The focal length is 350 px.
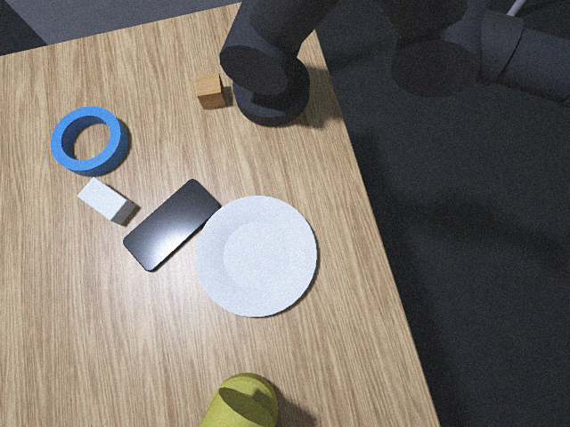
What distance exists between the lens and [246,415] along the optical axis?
0.32 m

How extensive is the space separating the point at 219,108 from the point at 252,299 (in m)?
0.31

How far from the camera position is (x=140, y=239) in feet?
1.64

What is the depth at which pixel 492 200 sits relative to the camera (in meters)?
1.15

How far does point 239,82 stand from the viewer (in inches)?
18.47

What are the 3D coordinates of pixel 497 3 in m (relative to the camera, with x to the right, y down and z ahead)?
(0.832, -0.825, 1.352)

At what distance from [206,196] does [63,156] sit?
22.7cm

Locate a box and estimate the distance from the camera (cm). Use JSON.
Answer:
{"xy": [106, 201], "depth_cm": 49.4}

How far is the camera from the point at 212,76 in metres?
0.53

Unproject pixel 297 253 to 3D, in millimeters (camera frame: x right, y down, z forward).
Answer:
(18, 56, 485)

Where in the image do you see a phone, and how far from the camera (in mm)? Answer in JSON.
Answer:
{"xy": [171, 225], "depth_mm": 504}

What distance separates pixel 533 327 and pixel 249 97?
1088 millimetres

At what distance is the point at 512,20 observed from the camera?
0.36 m

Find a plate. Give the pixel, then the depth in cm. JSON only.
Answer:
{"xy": [256, 256], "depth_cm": 49.1}

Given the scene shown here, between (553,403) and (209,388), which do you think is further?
(553,403)

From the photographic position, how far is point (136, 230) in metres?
0.50

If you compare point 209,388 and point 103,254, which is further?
point 103,254

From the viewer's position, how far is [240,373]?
45.0 cm

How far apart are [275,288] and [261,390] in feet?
0.41

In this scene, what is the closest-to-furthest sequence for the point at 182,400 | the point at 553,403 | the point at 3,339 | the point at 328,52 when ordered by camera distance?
the point at 182,400 → the point at 3,339 → the point at 553,403 → the point at 328,52
